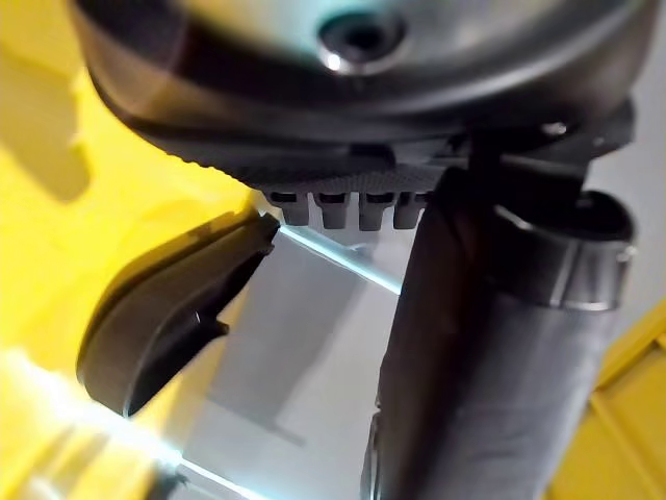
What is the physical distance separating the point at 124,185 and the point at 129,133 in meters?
0.027

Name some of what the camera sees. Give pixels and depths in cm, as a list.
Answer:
- housing (168, 314): 22.7 cm

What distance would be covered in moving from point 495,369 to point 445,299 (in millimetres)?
13

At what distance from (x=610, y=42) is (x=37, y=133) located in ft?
0.489

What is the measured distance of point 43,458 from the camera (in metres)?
0.199

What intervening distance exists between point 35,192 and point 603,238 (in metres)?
0.162

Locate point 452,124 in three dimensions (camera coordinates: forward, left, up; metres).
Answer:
(0.048, -0.016, 0.022)

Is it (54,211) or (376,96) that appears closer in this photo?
(376,96)

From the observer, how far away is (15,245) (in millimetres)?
112

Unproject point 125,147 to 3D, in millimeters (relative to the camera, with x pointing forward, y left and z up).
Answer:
(144, 102, 55)

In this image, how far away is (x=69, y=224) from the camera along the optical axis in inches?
5.26

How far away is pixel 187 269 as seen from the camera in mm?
250

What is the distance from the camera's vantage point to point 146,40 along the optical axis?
4.2 cm

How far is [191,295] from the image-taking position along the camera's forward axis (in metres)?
0.242

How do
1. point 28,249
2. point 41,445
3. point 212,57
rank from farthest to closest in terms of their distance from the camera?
point 41,445
point 28,249
point 212,57

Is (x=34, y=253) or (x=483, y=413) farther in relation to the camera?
(x=34, y=253)

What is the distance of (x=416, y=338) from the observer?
0.061m

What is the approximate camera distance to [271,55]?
43mm
